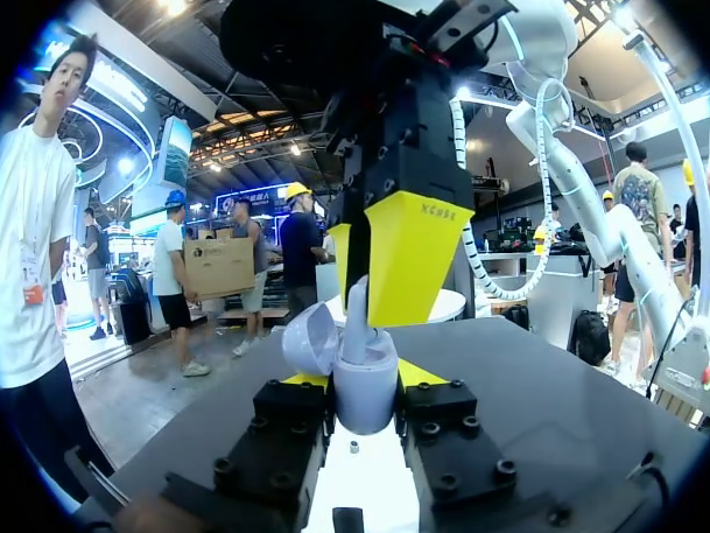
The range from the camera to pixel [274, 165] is 5765 mm.
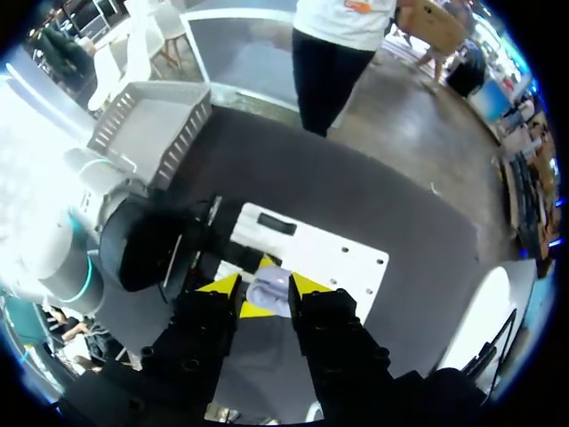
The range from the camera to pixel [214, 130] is 369 mm.
